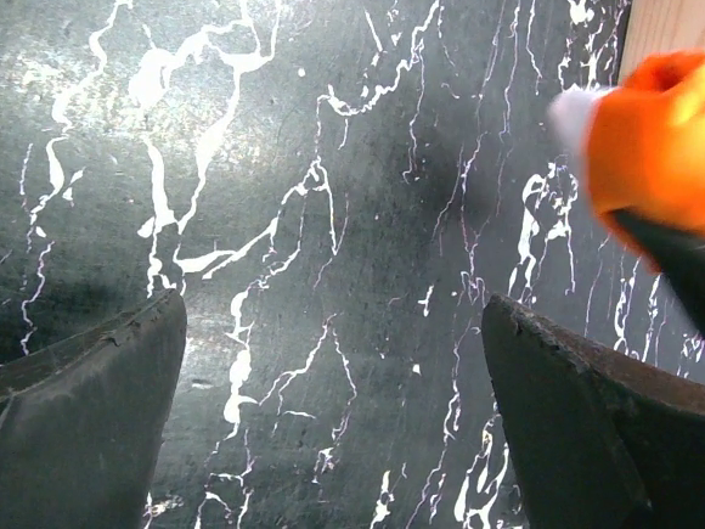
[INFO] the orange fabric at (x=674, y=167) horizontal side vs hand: right
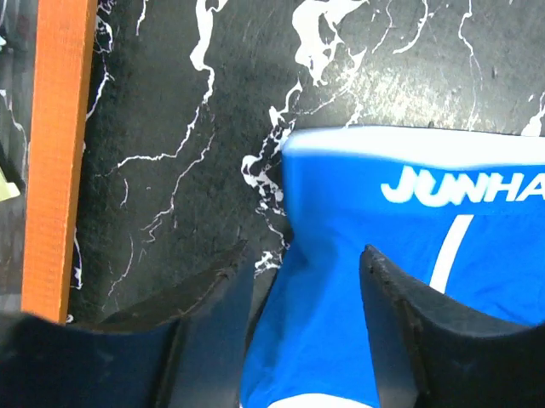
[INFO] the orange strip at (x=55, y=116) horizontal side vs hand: left
